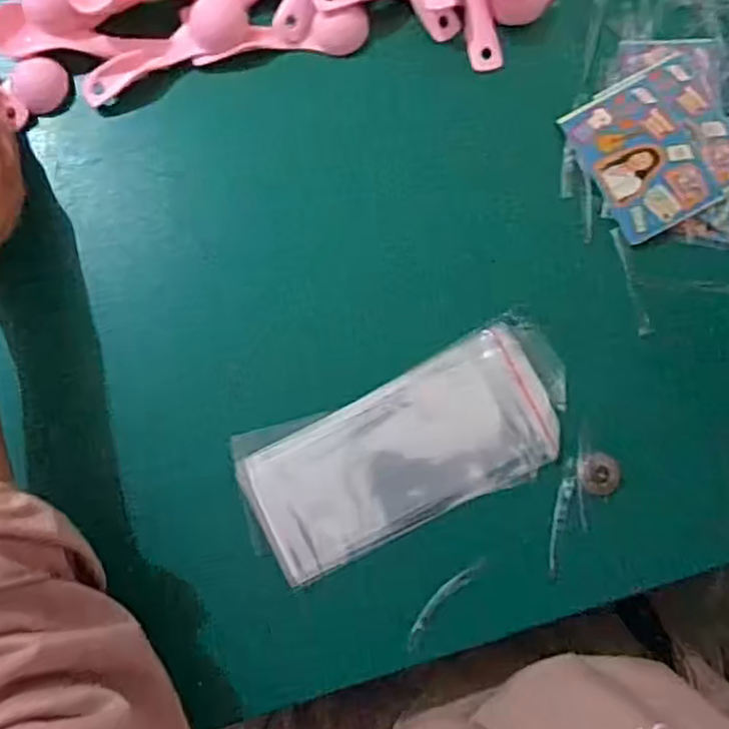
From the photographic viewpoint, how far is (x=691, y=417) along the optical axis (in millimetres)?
400

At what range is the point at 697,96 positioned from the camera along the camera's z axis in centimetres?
42.0

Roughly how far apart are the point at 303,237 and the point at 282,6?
0.470ft

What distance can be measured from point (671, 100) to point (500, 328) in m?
0.178

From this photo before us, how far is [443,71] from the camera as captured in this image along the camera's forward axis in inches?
17.35

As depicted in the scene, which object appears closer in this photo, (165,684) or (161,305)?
(165,684)

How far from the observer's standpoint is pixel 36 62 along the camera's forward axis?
0.432 metres

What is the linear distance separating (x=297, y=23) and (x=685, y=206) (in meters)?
0.266

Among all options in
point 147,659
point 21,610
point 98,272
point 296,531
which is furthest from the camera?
point 98,272

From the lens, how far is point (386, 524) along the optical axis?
0.391 metres

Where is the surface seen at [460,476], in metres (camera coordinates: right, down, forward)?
(0.055, 0.065, 0.392)

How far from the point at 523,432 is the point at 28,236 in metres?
0.334

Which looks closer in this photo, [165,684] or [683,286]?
[165,684]

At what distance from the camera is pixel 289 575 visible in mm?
380

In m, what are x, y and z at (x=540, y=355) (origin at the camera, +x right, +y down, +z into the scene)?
(0.104, -0.005, 0.402)

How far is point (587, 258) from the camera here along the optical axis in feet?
1.361

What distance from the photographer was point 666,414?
1.308 ft

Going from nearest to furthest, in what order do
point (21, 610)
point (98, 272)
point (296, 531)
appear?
1. point (21, 610)
2. point (296, 531)
3. point (98, 272)

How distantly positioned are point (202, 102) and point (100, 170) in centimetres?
7.9

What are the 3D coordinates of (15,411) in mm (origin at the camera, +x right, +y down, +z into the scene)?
(-212, 28, 411)

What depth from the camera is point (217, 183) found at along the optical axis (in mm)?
442

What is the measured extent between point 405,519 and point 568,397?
119 mm
